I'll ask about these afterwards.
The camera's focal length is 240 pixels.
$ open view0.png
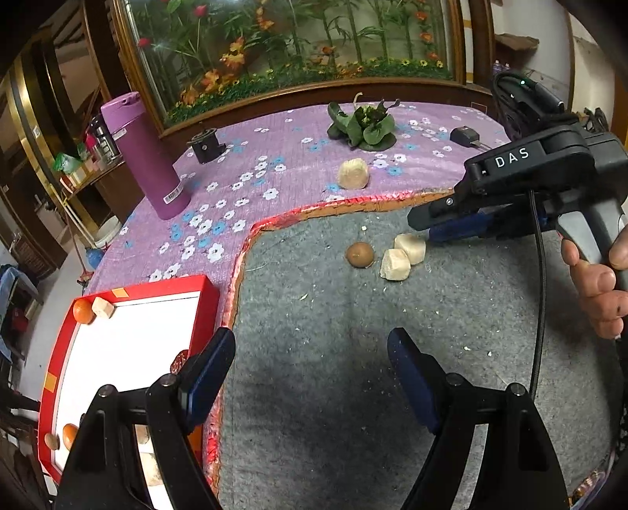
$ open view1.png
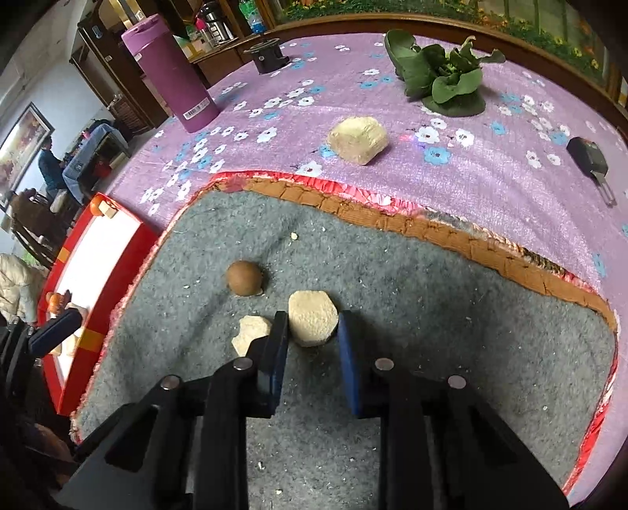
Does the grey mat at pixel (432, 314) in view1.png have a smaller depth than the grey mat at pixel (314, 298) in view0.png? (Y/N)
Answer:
Y
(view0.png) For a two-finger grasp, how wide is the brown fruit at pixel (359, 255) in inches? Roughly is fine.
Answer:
1 inch
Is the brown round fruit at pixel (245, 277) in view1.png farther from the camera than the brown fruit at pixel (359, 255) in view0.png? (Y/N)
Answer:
N
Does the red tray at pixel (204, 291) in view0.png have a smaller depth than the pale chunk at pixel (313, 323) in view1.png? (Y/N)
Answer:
N
